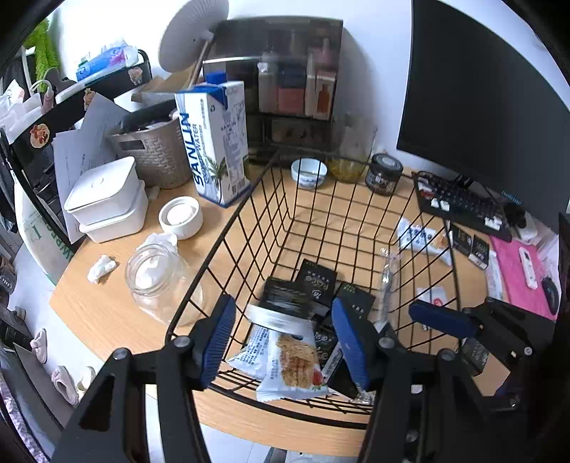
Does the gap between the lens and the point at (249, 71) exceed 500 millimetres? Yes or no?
No
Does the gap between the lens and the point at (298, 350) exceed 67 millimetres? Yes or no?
Yes
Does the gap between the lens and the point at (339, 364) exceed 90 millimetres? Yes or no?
Yes
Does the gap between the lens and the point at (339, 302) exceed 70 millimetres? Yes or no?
Yes
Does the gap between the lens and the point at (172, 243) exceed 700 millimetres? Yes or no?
No
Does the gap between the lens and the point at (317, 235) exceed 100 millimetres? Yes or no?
Yes
